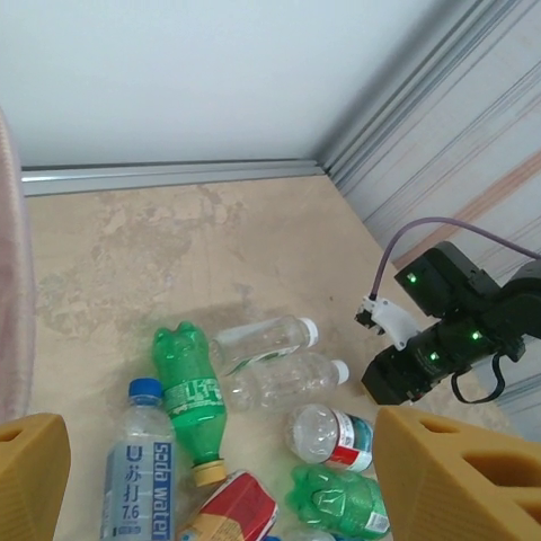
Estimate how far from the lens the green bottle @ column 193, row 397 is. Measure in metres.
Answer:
Around 0.424 meters.
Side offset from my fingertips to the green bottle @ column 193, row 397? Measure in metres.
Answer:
Left 0.022 meters.
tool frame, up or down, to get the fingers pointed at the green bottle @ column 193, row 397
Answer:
Down.
